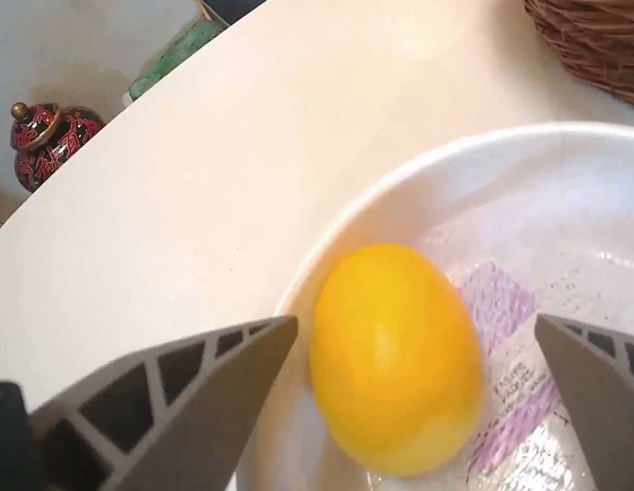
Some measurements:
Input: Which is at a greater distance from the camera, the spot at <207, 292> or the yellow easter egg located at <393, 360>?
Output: The spot at <207, 292>.
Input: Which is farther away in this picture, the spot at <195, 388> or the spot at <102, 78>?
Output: The spot at <102, 78>.
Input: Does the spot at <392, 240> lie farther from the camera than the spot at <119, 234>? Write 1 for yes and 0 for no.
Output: 0
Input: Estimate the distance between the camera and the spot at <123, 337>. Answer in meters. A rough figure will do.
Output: 0.22 m.
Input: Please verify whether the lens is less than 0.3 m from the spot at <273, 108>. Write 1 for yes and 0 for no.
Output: 1
